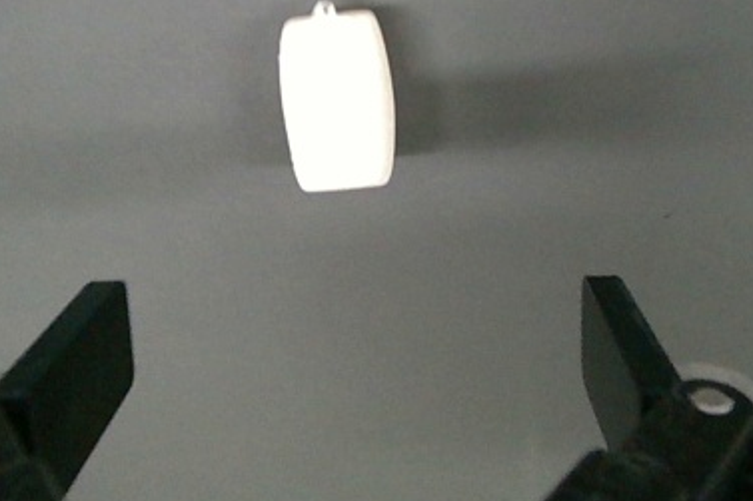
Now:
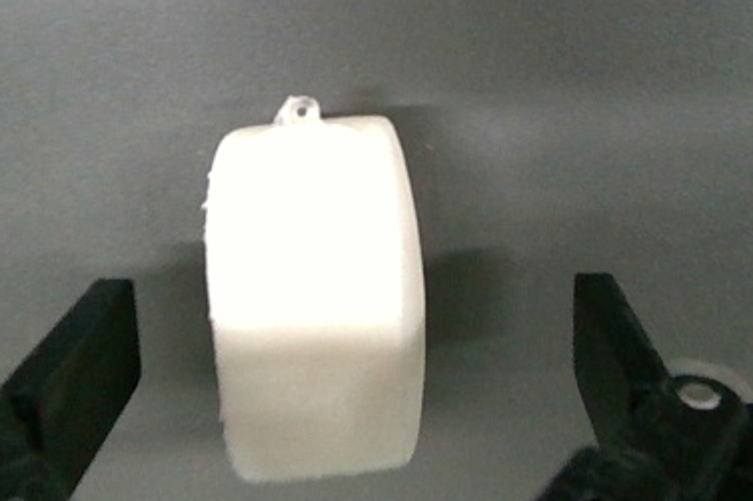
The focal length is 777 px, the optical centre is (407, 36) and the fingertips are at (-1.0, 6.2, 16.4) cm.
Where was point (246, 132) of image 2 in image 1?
[296, 21]
